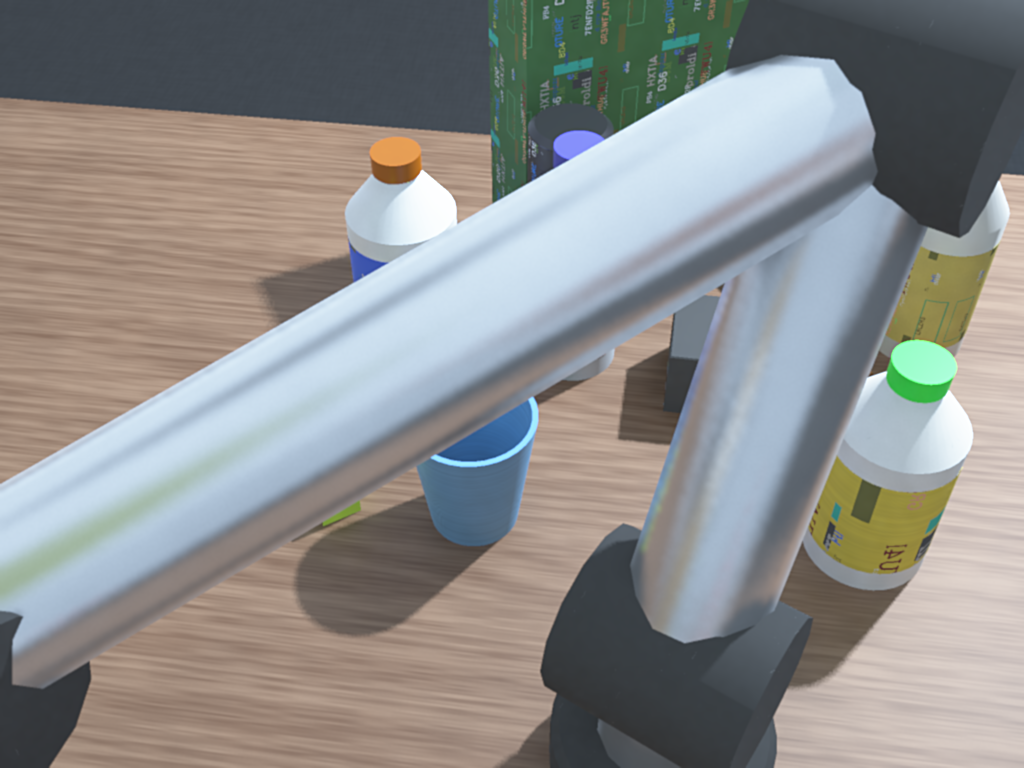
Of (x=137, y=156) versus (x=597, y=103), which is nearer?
(x=597, y=103)

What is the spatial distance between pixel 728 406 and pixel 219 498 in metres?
0.187

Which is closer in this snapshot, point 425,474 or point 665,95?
point 425,474

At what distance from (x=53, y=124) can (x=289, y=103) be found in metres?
1.342

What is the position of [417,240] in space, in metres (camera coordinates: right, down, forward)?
(-0.056, -0.085, 0.693)

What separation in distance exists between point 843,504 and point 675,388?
14.4 centimetres

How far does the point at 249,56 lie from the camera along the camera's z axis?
7.829 feet

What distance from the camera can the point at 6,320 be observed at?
0.792 meters

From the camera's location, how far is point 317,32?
245.5 centimetres

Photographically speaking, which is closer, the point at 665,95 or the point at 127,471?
the point at 127,471

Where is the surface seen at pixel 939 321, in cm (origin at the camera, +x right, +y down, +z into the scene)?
(26.8, -3.9, 72.9)

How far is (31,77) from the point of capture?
2.332 m

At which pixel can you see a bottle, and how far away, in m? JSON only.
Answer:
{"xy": [892, 473], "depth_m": 0.569}

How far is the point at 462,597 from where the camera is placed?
0.633 meters

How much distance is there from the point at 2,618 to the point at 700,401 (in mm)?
248

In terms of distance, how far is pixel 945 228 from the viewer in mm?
389

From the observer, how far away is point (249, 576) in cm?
64.3

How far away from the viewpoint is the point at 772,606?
0.467 meters
